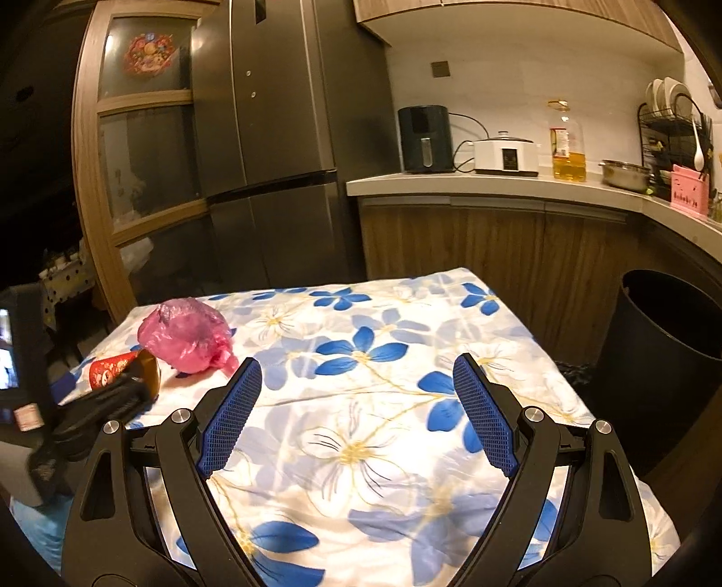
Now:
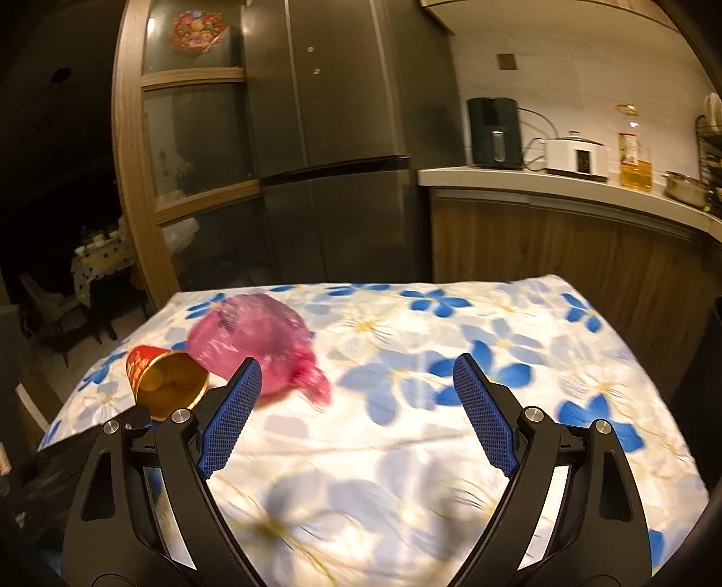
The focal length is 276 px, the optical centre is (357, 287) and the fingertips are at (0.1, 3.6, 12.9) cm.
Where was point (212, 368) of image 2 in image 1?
[157, 354]
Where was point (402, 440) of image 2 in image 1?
[285, 399]
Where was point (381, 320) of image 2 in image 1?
[287, 316]
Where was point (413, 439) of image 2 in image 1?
[294, 398]
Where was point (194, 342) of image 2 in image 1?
[142, 333]
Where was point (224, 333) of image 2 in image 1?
[163, 326]
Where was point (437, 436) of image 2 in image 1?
[312, 397]
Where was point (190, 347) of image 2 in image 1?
[139, 338]
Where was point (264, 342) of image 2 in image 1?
[191, 333]
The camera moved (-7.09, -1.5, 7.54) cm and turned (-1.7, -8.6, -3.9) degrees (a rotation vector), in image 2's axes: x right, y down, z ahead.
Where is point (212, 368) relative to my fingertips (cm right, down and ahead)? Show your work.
Same point in image 1: (157, 354)
Lens distortion: too large to triangulate
Depth ≈ 19.1 cm
Right of the camera ≈ -11.6 cm
Down from the camera ≈ 6.5 cm
From the fingertips = (right, down, depth) - fingertips = (-11.6, 6.5, 19.1) - (0.1, 3.6, 12.9) = (-11.7, 2.9, 6.2) cm
Between the fingers? no
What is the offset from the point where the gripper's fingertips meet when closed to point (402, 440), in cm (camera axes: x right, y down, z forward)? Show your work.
Same point in image 1: (285, 399)
Lens distortion: too large to triangulate
Depth ≈ 17.5 cm
Right of the camera ≈ 3.2 cm
Down from the camera ≈ 11.1 cm
From the fingertips = (right, down, depth) - fingertips = (3.2, 11.1, 17.5) - (0.1, 3.6, 12.9) = (3.1, 7.5, 4.6) cm
Between the fingers? no
